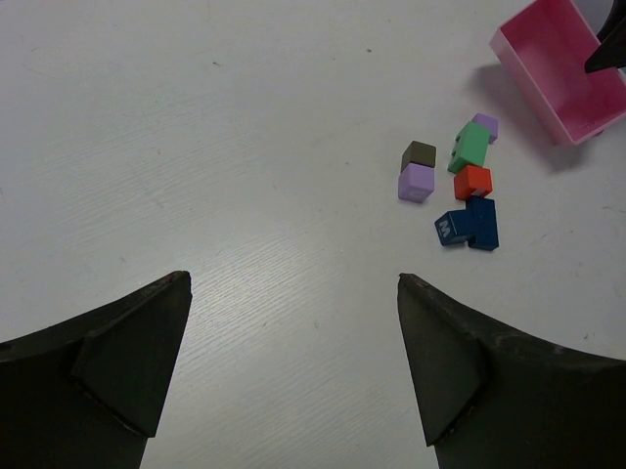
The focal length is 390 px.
Suppose the planner flips the frame vertically. Which side, left or right, holds the pink rectangular tray near (544, 44)? -> right
Which side of the purple cube near (416, 181) do I nudge, right or left, so it ends up closer to the middle of the image? -> right
